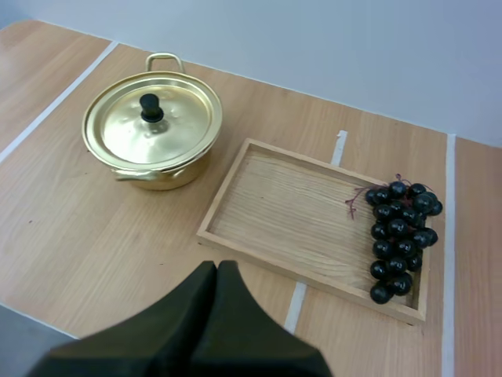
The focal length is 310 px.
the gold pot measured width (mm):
167
